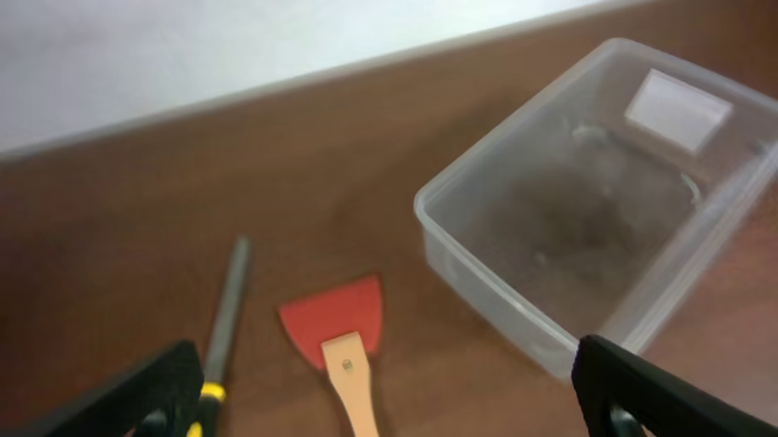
[request] I'm curious how wide the sticker is.
A) 6 cm
B) 4 cm
[reply] A
[request] Depth of the sticker from the viewer?
A) 42 cm
B) 63 cm
C) 93 cm
[reply] A
[request] At what distance from the camera does the container appear?
A) 12 cm
B) 42 cm
C) 18 cm
D) 27 cm
[reply] B
[request] how far apart the sticker located at [674, 109] and the container located at [581, 214]
A) 10 cm
B) 15 cm
C) 7 cm
D) 22 cm
[reply] B
